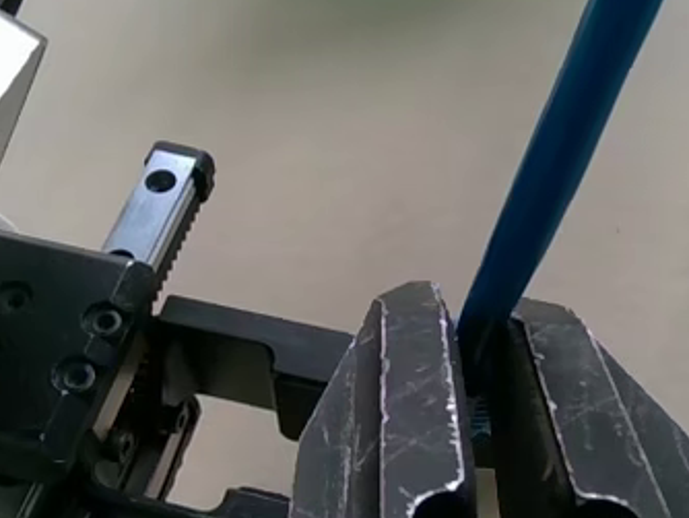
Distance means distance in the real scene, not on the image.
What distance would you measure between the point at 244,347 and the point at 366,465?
8.2 centimetres

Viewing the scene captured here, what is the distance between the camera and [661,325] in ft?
0.512

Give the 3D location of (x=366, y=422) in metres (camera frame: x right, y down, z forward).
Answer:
(0.002, 0.015, 0.072)

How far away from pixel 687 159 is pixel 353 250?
84mm

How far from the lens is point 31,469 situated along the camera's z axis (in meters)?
0.116

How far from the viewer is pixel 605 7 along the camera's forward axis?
71 mm

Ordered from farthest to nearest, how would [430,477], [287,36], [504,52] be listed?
[287,36] > [504,52] > [430,477]

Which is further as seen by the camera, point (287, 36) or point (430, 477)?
point (287, 36)

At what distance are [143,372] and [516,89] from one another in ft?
0.389

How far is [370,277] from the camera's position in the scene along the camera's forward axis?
8.03 inches

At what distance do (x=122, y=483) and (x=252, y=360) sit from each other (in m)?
0.030

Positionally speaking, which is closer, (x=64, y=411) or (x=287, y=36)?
(x=64, y=411)

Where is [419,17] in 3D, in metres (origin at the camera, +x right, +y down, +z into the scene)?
(0.023, -0.071, 0.243)

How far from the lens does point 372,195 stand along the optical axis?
0.715ft

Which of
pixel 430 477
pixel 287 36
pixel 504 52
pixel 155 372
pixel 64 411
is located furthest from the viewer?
pixel 287 36

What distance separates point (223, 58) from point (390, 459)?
244mm

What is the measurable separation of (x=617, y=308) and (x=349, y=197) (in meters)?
0.084

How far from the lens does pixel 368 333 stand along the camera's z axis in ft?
0.282

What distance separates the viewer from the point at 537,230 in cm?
7.9

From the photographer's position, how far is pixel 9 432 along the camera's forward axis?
0.378 ft

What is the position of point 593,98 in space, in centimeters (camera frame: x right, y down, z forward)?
(2.3, -1.5, 7.3)

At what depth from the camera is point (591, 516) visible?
6.3cm

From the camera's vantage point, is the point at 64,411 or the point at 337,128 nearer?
the point at 64,411
